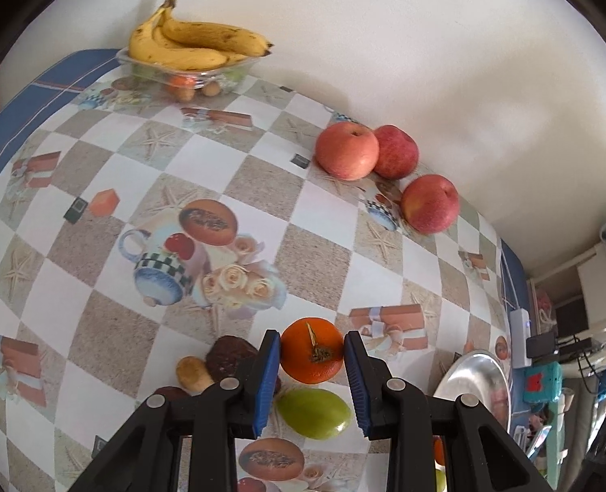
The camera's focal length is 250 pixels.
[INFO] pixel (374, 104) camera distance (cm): 34
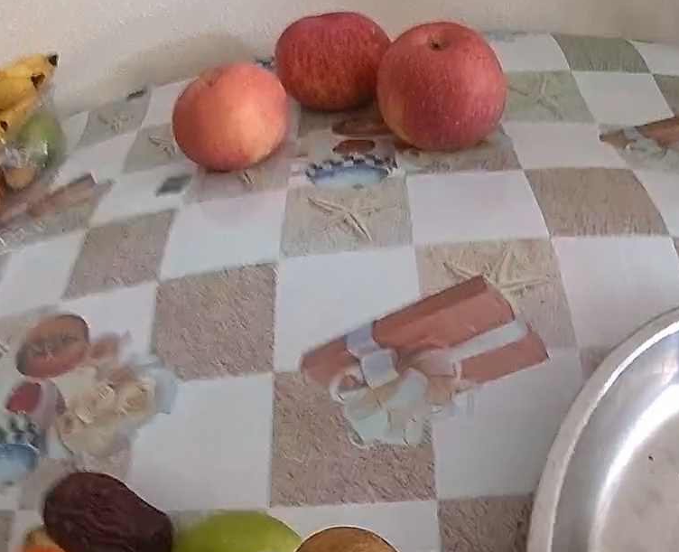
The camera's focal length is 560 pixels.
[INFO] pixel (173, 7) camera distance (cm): 42
